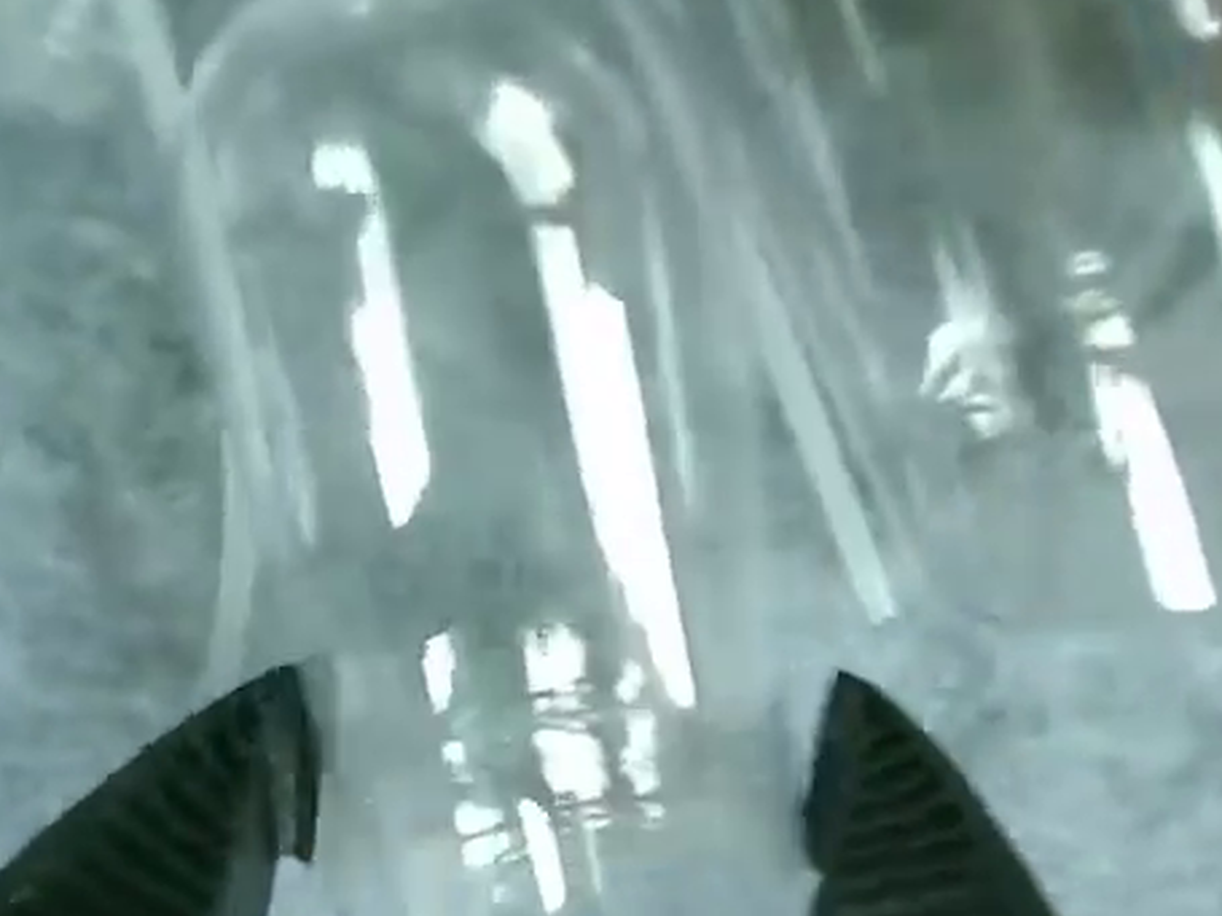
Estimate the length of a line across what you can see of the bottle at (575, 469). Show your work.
Real size ≈ 5.2 cm
Endpoints: (241, 486), (756, 461)
Apparent size = √((756 − 241)² + (486 − 461)²) = 516 px
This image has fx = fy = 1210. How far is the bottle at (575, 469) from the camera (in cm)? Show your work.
Depth = focal length × real size ÷ apparent size = 1210 × 5.2 ÷ 516 = 12.2 cm
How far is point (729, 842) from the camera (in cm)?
13.8
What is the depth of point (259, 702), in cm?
11.7
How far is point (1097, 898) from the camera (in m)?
0.142
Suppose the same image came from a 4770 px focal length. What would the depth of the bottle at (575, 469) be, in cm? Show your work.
Depth = focal length × real size ÷ apparent size = 4770 × 5.2 ÷ 516 = 48.1 cm
